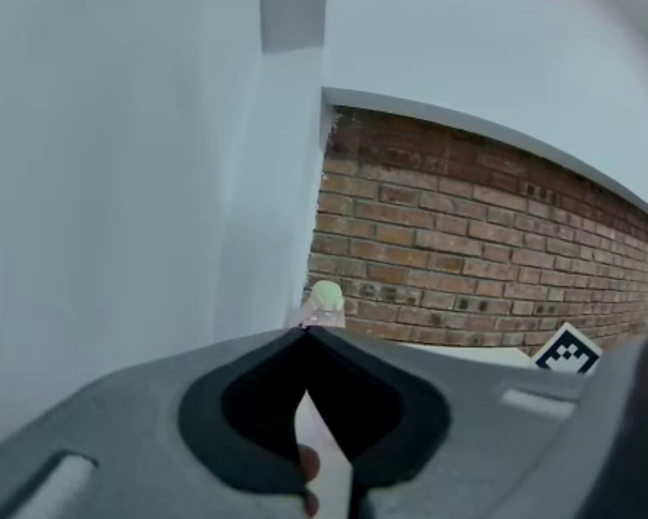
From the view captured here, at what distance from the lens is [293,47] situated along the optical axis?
36.5cm

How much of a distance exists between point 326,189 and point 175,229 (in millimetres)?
426

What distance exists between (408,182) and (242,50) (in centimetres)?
55.0

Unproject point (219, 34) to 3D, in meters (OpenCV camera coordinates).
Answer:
(-0.182, -0.392, 0.241)

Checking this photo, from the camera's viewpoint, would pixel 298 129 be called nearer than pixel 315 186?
Yes

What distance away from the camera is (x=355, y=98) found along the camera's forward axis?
473 millimetres

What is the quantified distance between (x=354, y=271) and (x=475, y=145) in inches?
22.36

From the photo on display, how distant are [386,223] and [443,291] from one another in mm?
281

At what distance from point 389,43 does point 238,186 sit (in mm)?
530

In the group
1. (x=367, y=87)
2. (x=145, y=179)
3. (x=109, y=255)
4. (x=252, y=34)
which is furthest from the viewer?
(x=367, y=87)

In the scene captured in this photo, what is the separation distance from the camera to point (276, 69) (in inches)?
14.97

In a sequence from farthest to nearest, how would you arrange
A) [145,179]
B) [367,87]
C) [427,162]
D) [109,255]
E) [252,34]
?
1. [427,162]
2. [367,87]
3. [252,34]
4. [145,179]
5. [109,255]

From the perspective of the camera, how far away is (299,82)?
0.387 m

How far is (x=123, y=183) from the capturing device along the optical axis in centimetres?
20.7

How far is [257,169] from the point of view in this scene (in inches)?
16.64

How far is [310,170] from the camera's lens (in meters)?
0.505

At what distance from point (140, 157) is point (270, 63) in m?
0.378

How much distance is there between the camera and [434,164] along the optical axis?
599mm

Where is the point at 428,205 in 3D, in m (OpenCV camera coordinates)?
(0.316, -0.153, 0.619)

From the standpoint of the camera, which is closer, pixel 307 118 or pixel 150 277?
pixel 150 277

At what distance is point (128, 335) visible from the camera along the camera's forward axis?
0.848 feet

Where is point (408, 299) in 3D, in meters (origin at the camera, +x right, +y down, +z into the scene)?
(0.256, 0.126, 0.663)
